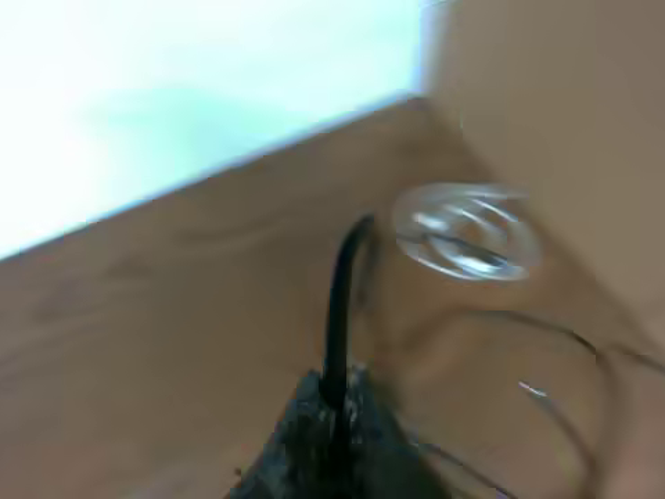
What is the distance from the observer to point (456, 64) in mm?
600

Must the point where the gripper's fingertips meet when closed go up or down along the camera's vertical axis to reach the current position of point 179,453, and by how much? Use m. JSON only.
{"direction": "down", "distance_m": 0.157}

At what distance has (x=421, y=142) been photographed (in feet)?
2.060

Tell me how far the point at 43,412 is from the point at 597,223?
0.614 m

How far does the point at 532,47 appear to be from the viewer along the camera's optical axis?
0.485 meters

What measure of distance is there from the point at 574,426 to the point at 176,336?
412 millimetres

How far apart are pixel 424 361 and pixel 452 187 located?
0.237 m

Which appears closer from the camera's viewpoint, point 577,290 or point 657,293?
point 657,293

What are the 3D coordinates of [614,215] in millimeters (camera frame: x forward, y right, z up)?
(481, 301, 36)

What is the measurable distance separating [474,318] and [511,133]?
0.241m

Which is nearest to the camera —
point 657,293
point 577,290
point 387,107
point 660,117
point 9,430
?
point 660,117

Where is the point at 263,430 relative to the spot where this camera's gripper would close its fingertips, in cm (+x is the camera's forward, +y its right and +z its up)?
(33.6, -6.4, -14.0)

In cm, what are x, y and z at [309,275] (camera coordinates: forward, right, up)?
(51.7, -2.6, -2.9)

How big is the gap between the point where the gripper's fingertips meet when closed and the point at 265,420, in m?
0.371

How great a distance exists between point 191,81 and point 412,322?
0.347 meters

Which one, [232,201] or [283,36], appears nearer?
[283,36]

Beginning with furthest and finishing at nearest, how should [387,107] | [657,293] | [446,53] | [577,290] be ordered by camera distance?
1. [387,107]
2. [446,53]
3. [577,290]
4. [657,293]

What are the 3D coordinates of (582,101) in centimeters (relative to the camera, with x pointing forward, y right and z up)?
(45.7, 25.4, 15.0)

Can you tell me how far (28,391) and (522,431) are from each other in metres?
0.490

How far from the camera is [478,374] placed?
0.464 meters

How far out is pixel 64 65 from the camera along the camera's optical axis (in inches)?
15.19

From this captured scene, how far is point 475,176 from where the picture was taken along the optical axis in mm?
598

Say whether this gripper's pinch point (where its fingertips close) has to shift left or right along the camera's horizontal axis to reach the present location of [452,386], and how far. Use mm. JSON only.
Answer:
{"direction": "right", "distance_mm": 123}

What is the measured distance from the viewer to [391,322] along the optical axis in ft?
1.610

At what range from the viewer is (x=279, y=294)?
50.3 centimetres

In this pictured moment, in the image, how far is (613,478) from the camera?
418 mm

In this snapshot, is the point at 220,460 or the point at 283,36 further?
the point at 283,36
